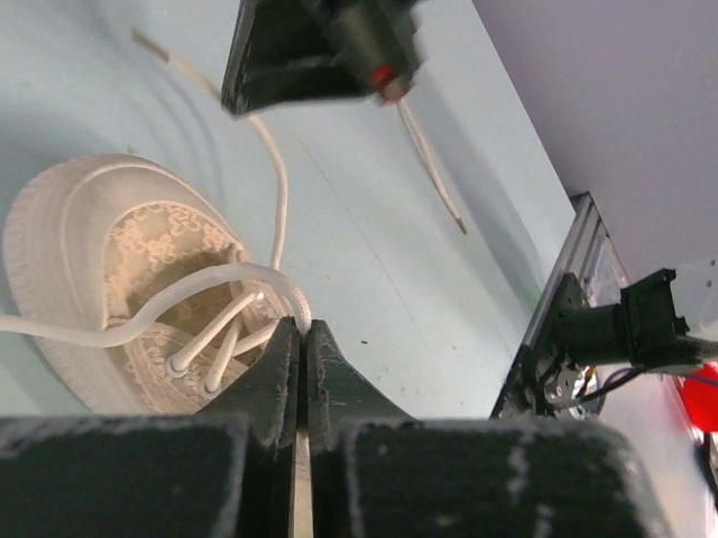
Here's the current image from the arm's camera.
Prompt: What horizontal direction, left or right, takes the shoe at (112,230) to the thin dark scratch at (321,170) in this picture?
Response: Right

Prompt: Looking at the shoe at (112,230), would the thin dark scratch at (321,170) have to come closer to the camera or go farther from it to end up there?
Response: Closer

